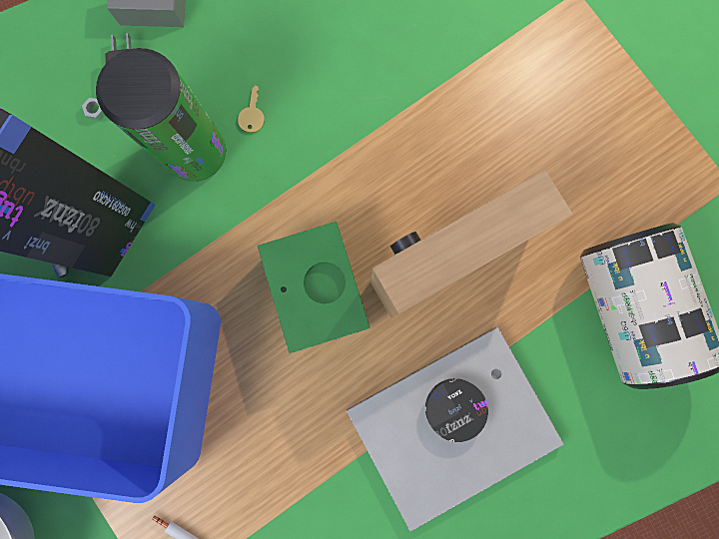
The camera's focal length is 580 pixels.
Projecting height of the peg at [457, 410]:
0.012 m
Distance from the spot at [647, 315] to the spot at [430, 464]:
0.195 m
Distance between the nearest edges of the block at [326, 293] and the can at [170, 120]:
0.081 m
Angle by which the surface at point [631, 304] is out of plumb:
45 degrees
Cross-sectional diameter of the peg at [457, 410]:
0.047 m
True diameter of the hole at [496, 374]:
0.008 m
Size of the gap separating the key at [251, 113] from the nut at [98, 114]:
0.113 m
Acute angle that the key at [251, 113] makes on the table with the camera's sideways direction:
79 degrees
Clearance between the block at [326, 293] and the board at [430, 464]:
0.048 m
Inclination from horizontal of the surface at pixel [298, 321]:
0 degrees
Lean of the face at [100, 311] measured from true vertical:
90 degrees
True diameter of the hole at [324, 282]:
0.031 m
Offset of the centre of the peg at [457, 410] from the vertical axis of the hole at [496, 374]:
0.043 m
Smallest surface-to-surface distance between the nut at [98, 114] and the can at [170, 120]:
0.058 m
